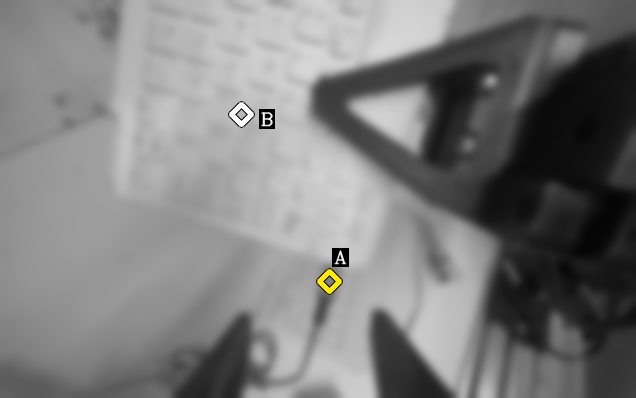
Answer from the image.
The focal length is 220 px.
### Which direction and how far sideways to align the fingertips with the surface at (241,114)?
3.6 centimeters to the left.

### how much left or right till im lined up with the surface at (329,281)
0.8 centimeters to the right.

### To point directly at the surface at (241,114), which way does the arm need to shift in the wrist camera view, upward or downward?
Up.

